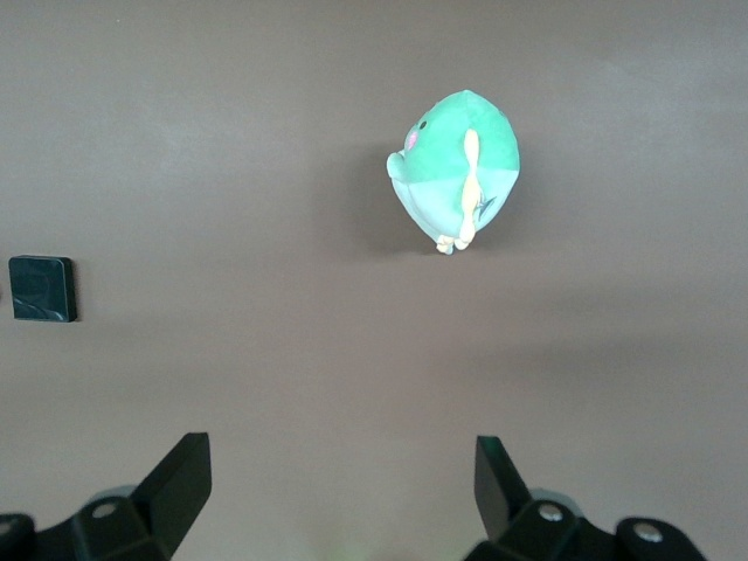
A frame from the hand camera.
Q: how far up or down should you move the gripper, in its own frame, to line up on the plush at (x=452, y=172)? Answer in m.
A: 0.127 metres up.
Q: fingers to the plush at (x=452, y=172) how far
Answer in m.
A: Approximately 0.281 metres.
